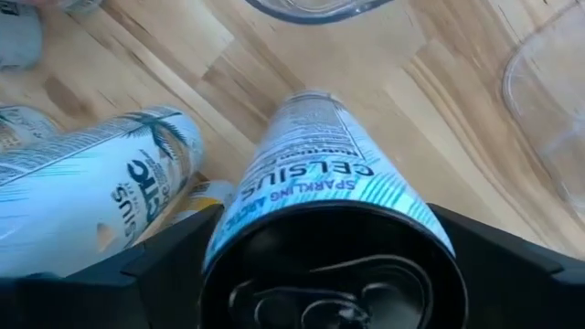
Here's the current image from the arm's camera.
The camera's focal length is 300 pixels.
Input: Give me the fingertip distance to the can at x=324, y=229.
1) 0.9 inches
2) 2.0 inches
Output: 2
